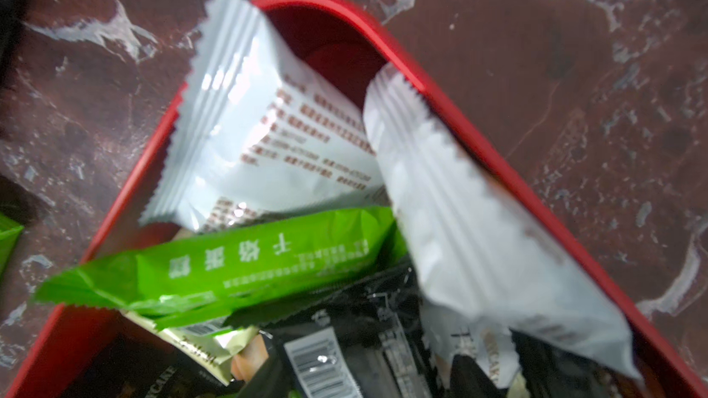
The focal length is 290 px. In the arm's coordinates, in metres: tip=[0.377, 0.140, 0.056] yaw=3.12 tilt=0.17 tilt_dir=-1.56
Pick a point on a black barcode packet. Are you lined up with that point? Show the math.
Black barcode packet: pixel (332, 375)
Spot straight below the gripper: (369, 370)
Offset right in the picture: about -0.010 m
Offset up in the picture: about 0.011 m
Picture right, in the arm's axes = (cos(yaw), sin(yaw)) = (cos(3.12), sin(3.12)) = (-1.000, 0.022)
Picture up, in the arm's axes = (-sin(yaw), cos(yaw)) = (-0.022, -1.000)
Move = offset right * picture right + offset up * picture up = -0.010 * (-1.000, 0.022) + 0.011 * (-0.022, -1.000) = (0.010, -0.011) m
Goal = tip + move = (0.377, 0.140) + (0.010, -0.011) = (0.387, 0.129) m
Distance to move = sqrt(0.010^2 + (-0.011)^2) = 0.015 m
Lined up (within 0.02 m)? 0.015 < 0.02, so yes
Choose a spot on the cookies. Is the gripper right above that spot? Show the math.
Cookies: pixel (271, 260)
Spot straight below the gripper: (369, 370)
Offset right in the picture: about -0.025 m
Offset up in the picture: about 0.043 m
Picture right, in the arm's axes = (cos(yaw), sin(yaw)) = (cos(3.12), sin(3.12)) = (-1.000, 0.022)
Picture up, in the arm's axes = (-sin(yaw), cos(yaw)) = (-0.022, -1.000)
Move = offset right * picture right + offset up * picture up = -0.025 * (-1.000, 0.022) + 0.043 * (-0.022, -1.000) = (0.024, -0.044) m
Goal = tip + move = (0.377, 0.140) + (0.024, -0.044) = (0.401, 0.096) m
Distance to move = sqrt(0.024^2 + (-0.044)^2) = 0.050 m
Lined up (within 0.02 m)? 0.050 >= 0.02, so no
